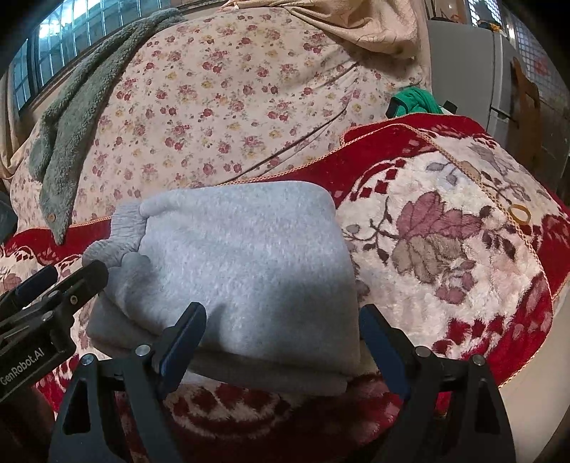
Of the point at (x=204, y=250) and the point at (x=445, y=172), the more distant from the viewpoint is the point at (x=445, y=172).
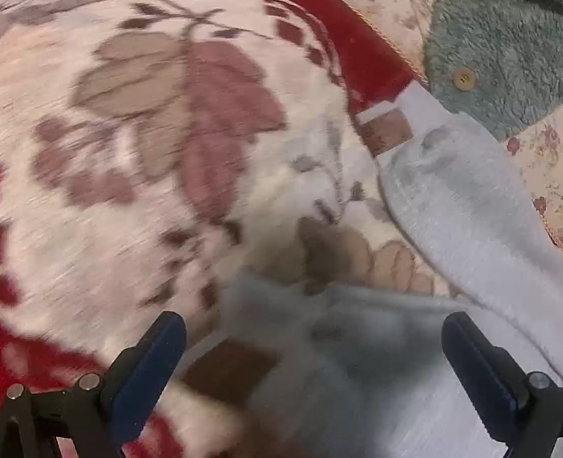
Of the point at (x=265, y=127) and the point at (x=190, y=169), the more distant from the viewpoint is the point at (x=265, y=127).
